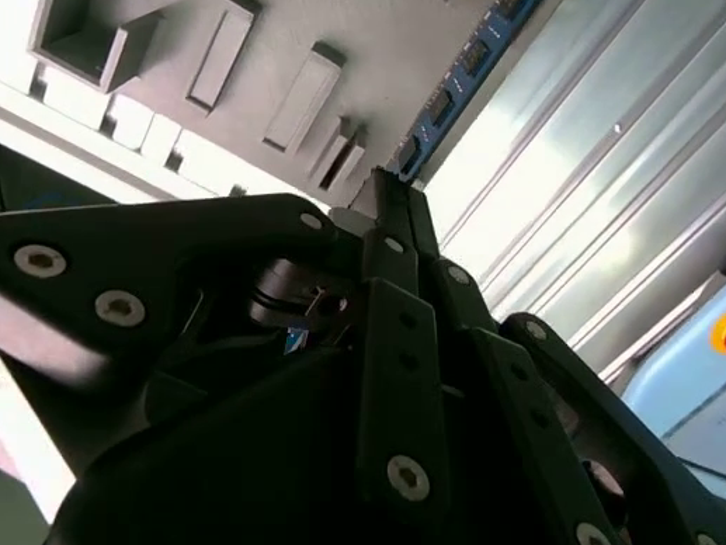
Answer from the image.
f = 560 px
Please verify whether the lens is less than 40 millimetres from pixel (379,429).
nope
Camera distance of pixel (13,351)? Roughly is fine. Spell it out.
seventy-one millimetres
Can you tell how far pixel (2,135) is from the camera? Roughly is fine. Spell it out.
three hundred six millimetres
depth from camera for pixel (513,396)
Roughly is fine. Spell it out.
ninety millimetres
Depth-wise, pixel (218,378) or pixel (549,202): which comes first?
pixel (218,378)
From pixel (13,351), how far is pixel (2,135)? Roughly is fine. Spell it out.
two hundred ninety-seven millimetres
